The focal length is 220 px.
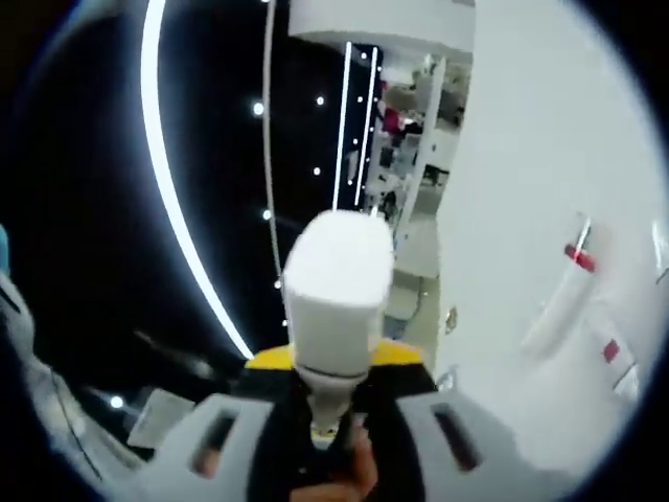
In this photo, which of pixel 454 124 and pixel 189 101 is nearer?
pixel 189 101

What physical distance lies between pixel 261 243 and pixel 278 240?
1.790 ft

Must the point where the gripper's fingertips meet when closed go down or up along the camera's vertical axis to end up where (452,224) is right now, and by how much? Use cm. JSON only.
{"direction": "up", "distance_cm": 14.0}

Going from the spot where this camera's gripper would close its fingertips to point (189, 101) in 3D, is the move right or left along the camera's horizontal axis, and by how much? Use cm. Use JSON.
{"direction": "left", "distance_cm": 130.4}

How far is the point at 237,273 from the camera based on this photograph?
2996 millimetres

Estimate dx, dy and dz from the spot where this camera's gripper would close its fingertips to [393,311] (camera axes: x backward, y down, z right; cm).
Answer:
(-343.7, 103.4, 101.6)

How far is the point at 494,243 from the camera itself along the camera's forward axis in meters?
0.36

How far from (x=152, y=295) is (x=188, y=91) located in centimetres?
203.6

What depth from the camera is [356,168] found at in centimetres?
602.0

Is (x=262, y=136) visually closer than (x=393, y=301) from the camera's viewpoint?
Yes

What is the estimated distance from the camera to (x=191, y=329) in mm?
2274

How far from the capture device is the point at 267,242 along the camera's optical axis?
3.45 meters

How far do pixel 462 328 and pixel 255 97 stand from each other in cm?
276.4

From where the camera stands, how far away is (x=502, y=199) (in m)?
0.35

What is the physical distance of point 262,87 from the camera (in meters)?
1.97

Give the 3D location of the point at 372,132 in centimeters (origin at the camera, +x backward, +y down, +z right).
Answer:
(-581.7, -346.0, 115.5)

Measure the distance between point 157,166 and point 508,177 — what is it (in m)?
1.85

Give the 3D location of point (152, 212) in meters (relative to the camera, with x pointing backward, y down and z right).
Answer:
(-1.495, -0.328, -1.697)

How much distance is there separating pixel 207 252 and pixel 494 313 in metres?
2.74

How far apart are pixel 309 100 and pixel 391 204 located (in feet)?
10.88

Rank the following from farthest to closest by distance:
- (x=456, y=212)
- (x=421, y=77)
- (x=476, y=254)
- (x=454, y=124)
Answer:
(x=421, y=77) > (x=454, y=124) > (x=456, y=212) > (x=476, y=254)

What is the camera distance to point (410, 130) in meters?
3.51

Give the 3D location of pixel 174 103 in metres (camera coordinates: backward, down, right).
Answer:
(-1.162, -1.234, -1.361)

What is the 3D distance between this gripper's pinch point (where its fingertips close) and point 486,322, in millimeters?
331

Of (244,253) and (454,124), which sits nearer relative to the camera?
(454,124)

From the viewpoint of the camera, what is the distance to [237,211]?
2.63 meters

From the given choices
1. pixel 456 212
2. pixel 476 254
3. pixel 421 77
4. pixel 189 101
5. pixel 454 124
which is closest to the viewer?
pixel 476 254
